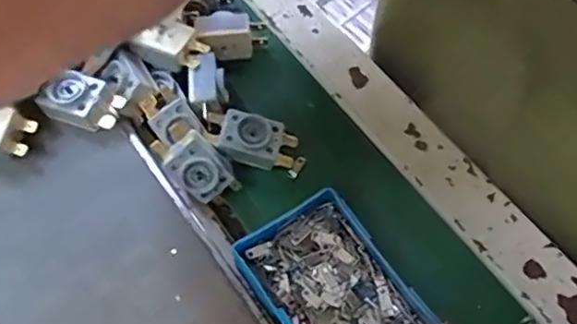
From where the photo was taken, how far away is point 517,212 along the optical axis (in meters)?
0.348

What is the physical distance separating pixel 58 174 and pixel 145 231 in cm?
6.5

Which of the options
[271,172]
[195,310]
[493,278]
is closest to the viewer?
[195,310]

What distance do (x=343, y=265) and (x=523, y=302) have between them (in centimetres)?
10.3

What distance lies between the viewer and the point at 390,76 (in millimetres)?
392

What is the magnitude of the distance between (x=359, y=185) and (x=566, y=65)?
129 mm

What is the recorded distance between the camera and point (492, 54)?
322mm

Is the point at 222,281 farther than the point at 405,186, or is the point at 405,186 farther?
the point at 405,186

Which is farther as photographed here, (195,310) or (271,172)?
(271,172)

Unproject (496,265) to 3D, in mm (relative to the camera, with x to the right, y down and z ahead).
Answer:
(120, 60, 335)

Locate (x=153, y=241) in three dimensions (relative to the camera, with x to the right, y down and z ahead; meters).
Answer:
(-0.076, 0.045, 0.320)

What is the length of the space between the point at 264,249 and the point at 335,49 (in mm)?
156

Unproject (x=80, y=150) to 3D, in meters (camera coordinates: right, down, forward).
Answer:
(-0.124, -0.006, 0.343)

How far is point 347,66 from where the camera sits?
40.2 centimetres

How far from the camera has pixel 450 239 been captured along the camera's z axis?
1.130 ft

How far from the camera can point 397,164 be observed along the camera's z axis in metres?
0.370

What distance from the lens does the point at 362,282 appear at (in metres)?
0.327

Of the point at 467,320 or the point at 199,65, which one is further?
the point at 199,65

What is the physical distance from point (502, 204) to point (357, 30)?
38.3 centimetres

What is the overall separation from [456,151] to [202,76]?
0.169m

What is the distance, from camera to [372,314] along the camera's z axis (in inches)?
12.56

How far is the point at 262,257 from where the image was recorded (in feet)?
1.090

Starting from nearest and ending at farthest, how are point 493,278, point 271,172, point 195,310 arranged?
1. point 195,310
2. point 493,278
3. point 271,172
